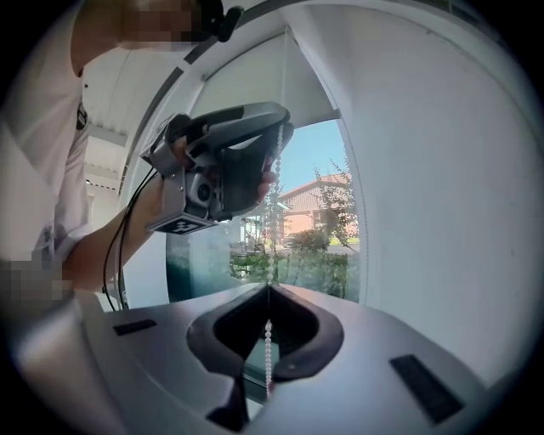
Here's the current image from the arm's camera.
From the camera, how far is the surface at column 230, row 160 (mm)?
The camera is 136 mm from the surface at column 230, row 160.

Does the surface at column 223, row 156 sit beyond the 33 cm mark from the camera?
No.

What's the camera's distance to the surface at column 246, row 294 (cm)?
About 7.9 cm.

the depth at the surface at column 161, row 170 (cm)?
About 10.0 cm from the camera.

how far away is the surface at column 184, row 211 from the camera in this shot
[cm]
Maybe 10.0 cm.

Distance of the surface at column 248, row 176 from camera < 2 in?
No.

